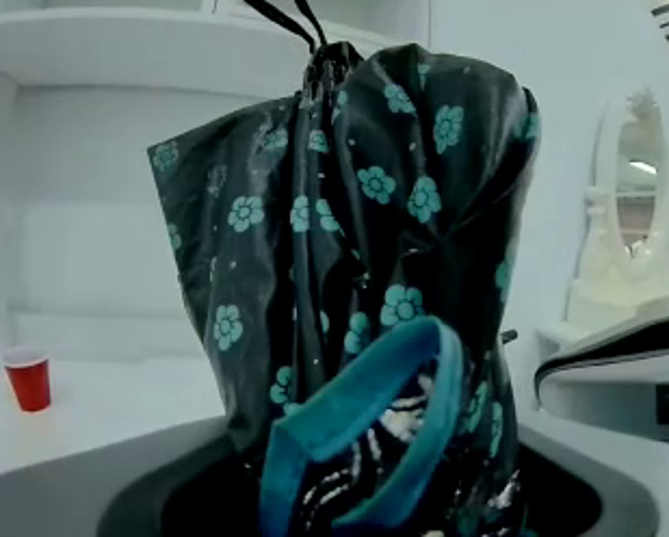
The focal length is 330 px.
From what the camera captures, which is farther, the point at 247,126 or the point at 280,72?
the point at 280,72

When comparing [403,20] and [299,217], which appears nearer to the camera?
[299,217]

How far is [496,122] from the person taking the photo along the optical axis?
70 millimetres

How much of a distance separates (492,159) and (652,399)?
116 millimetres

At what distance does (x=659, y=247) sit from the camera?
1.023m

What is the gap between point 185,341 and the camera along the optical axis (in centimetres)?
62.3

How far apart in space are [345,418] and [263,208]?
5.6cm

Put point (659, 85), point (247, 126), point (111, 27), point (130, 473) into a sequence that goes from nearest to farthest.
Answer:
1. point (130, 473)
2. point (247, 126)
3. point (111, 27)
4. point (659, 85)

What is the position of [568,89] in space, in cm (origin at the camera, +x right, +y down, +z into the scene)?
(75.5, -59.5, 82.6)

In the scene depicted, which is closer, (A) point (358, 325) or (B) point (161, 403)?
(A) point (358, 325)

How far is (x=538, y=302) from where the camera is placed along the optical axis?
0.889m

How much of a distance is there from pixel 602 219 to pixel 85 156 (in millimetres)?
1415

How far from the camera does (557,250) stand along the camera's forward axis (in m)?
0.888

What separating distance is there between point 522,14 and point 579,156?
0.504 metres

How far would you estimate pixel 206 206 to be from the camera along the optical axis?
3.72 inches

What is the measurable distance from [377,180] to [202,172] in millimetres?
53

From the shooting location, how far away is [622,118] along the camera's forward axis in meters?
0.869

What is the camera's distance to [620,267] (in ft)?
3.008

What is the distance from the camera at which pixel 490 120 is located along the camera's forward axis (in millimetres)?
71

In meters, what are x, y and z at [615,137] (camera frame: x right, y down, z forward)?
(0.986, -0.468, 0.857)

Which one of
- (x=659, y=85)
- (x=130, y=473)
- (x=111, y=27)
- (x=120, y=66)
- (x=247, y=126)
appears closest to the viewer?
(x=130, y=473)

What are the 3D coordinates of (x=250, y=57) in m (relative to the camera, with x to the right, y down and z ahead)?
(-0.132, -0.308, 0.431)

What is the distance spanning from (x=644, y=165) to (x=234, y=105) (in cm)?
158.2
